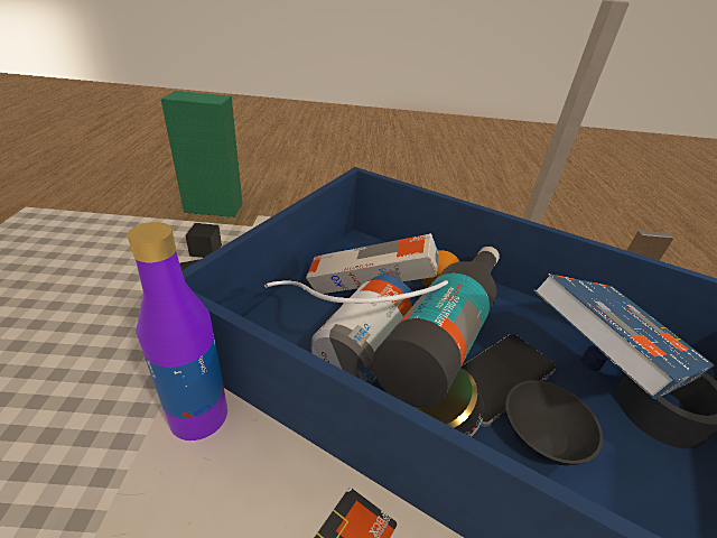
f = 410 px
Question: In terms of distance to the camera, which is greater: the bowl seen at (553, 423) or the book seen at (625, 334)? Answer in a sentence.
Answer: That would be the bowl.

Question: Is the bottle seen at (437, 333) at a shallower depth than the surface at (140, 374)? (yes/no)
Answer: Yes.

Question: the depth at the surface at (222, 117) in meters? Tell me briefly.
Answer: Close to 2.144 metres.

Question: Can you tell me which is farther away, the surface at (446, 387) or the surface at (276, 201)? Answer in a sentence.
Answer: The farther one is the surface at (276, 201).

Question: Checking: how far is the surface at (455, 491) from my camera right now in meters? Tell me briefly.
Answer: About 0.334 metres.

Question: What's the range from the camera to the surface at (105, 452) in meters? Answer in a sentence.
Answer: That's 0.398 metres.

